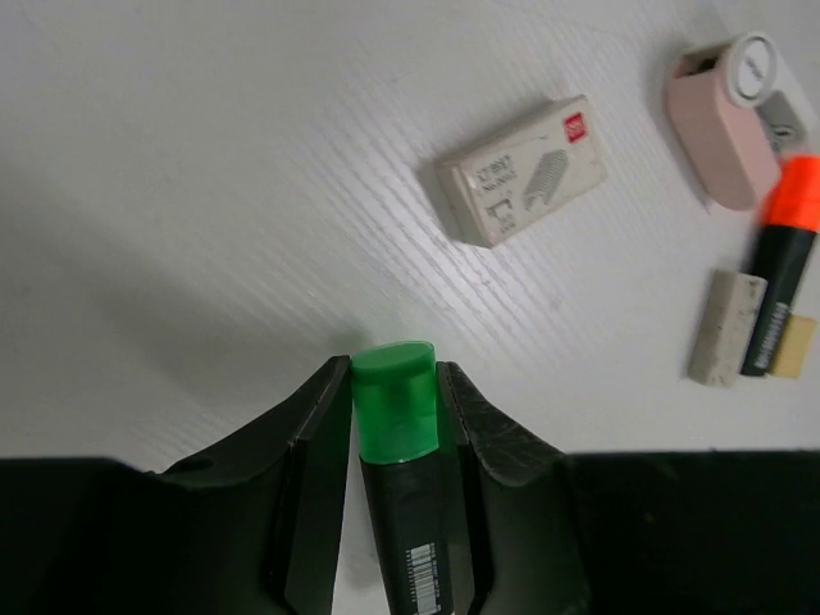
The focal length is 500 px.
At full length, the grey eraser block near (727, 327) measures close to 5.3 cm.
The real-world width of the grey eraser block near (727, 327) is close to 2.4 cm.
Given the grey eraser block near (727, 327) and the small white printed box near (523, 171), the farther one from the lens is the grey eraser block.
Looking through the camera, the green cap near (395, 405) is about 14.2 cm away.
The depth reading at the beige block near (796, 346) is 24.9 cm.
